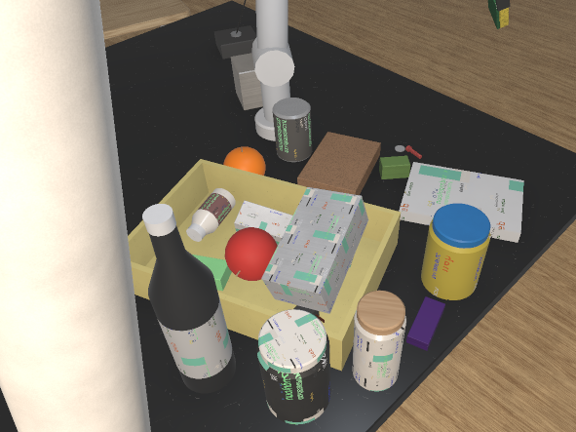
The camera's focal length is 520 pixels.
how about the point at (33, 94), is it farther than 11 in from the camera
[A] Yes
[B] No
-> [B] No
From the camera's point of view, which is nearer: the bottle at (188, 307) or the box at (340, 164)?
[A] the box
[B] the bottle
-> [B] the bottle
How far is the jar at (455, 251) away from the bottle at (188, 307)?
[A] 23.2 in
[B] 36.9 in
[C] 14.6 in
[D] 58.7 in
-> [C] 14.6 in
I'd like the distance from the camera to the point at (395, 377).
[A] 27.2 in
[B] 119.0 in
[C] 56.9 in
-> [A] 27.2 in
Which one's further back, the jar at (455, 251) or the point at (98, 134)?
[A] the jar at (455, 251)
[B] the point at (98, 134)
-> [A] the jar at (455, 251)
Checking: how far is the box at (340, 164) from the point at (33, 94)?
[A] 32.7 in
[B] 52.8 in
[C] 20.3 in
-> [A] 32.7 in
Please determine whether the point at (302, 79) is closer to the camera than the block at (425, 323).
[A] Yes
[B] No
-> [B] No
